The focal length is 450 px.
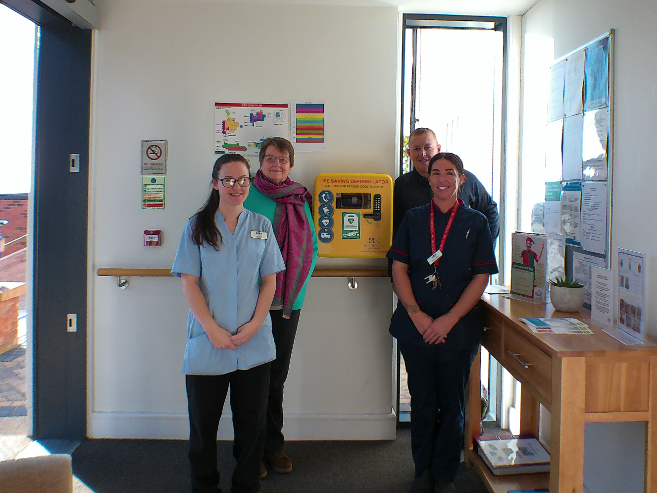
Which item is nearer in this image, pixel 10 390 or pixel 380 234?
pixel 380 234

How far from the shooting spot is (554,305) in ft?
6.53

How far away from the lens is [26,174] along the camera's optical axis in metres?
2.66

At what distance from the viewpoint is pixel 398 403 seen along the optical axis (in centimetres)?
288

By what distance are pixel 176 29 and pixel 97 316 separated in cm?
179

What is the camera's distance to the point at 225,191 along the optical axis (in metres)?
1.94

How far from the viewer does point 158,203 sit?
2.72 m

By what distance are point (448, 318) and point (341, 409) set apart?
3.75ft

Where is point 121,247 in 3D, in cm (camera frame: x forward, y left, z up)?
(273, 125, -1)

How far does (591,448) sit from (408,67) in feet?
7.72

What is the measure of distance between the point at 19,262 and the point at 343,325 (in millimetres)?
1956

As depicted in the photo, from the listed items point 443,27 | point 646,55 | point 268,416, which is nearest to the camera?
point 646,55

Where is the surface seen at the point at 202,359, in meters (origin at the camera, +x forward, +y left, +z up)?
(1.88, 0.52, -0.47)

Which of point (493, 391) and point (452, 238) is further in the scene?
point (493, 391)

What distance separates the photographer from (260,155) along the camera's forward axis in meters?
2.35

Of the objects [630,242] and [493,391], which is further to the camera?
[493,391]

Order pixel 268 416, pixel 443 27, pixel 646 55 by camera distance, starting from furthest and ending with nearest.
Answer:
pixel 443 27 > pixel 268 416 > pixel 646 55

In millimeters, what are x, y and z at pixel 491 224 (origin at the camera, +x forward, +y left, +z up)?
(2480, -916, 122)

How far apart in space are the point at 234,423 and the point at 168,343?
2.96 feet

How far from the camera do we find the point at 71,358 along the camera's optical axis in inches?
108

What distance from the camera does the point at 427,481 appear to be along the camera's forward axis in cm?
210

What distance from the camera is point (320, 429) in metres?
2.76

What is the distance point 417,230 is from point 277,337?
2.94ft
